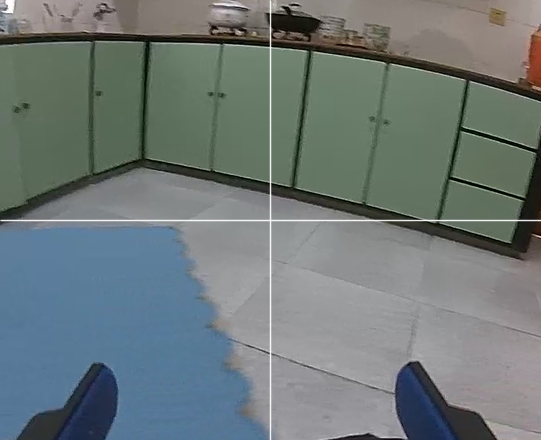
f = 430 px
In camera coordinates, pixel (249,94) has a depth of 2.13 metres.
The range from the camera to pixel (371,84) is 1.88 metres.
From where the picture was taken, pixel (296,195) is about 2.20 metres away.
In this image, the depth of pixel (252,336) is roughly 1.12 metres.
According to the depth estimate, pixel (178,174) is 2.43 metres from the camera.
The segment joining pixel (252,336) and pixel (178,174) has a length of 1.51 metres.
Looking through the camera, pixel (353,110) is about 1.95 metres away.
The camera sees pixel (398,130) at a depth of 1.90 metres.
